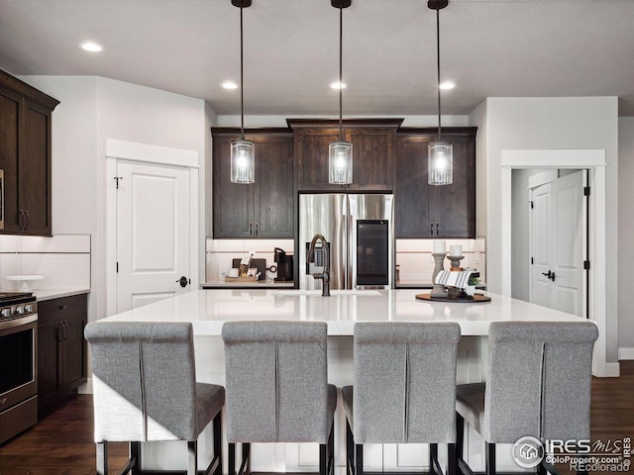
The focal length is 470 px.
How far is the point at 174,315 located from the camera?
2.04 meters

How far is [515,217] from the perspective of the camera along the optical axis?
258 inches

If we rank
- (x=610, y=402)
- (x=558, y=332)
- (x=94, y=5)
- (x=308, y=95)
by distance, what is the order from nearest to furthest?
(x=558, y=332) < (x=94, y=5) < (x=610, y=402) < (x=308, y=95)

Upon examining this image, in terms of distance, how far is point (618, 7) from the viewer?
2820 millimetres

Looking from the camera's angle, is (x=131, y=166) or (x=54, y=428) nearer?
(x=54, y=428)

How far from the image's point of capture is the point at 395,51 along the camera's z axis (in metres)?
3.48

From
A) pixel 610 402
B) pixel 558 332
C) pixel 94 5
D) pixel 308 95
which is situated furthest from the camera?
pixel 308 95

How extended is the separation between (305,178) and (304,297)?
2225 mm

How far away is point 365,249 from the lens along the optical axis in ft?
15.1

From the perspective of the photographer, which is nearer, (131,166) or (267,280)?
(131,166)

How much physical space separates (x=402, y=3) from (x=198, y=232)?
278cm

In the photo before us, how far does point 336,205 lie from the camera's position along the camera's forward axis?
461cm

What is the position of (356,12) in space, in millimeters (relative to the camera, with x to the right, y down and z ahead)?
(241, -1390, 2902)

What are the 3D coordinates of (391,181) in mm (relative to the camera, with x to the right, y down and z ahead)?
(759, -568, 4777)

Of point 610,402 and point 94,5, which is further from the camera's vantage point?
point 610,402

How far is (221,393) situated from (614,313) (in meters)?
4.19

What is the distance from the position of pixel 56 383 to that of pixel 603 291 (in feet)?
16.0

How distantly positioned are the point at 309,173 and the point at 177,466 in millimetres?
3091

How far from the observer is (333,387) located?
196 centimetres

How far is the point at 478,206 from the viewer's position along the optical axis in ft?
15.8

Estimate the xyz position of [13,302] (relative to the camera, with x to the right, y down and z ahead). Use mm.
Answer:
(-1922, 411, 2979)

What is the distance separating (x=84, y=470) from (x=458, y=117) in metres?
4.64

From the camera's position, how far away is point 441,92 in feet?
14.3
